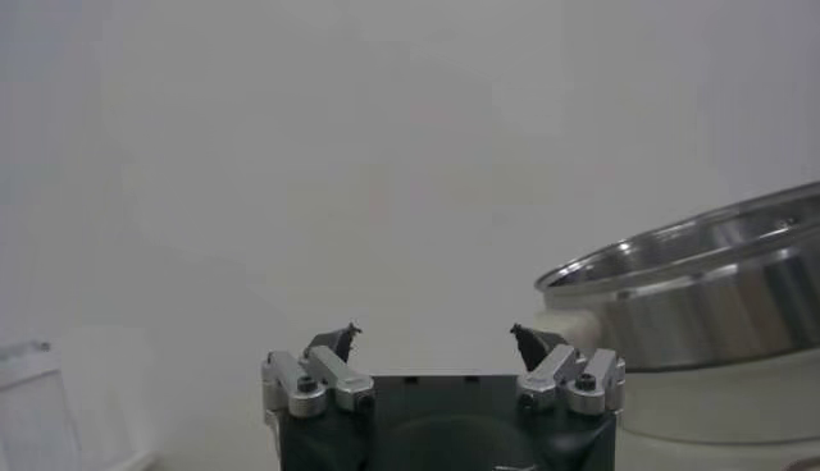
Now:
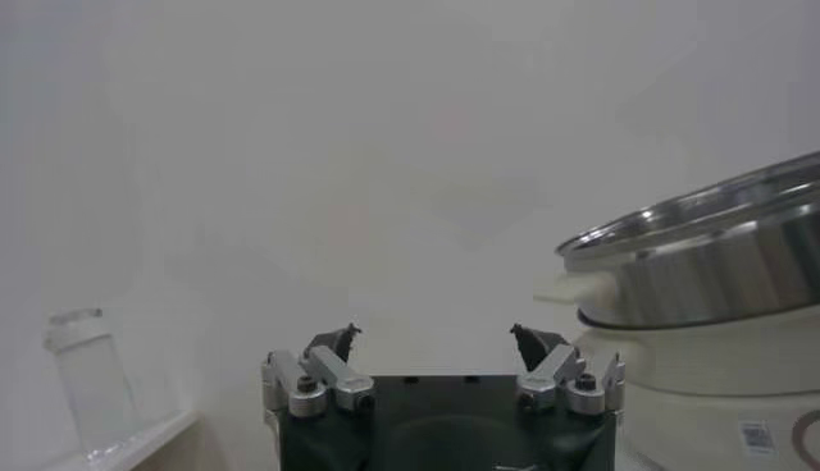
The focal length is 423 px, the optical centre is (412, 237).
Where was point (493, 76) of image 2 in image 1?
[471, 104]
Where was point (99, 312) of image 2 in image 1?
[46, 346]
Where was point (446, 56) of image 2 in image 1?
[424, 84]
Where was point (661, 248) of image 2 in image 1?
[643, 289]
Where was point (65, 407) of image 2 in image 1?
[0, 452]
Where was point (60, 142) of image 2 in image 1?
[12, 161]
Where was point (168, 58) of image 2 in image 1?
[136, 77]
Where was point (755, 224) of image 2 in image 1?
[735, 267]
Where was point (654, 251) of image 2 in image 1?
[635, 291]
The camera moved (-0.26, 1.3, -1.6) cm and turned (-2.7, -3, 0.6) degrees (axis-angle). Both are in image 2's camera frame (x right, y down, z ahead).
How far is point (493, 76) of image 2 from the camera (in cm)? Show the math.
Same point in image 1: (471, 104)
Lens distortion: small
Corrected for the turn = (471, 104) rotated by (2.7, 3, -0.6) degrees = (493, 80)
Disparity in y = 80 - 76 = 4 px, too small to triangulate
Depth ≈ 63.8 cm
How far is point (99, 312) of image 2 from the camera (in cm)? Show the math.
Same point in image 1: (46, 346)
Lens distortion: small
Corrected for the turn = (46, 346) rotated by (2.7, 3, -0.6) degrees = (88, 324)
Disparity in y = 324 - 312 = 12 px
Pixels from centre = 324 - 237 = 87 px
Depth = (focal length · move down - pixels from centre · move ahead) / disparity = (423 · 1.3 - 87 · (-1.6)) / 12 = (549.9 - (-139.2)) / 12 = 689.1 / 12 = 57.4 cm
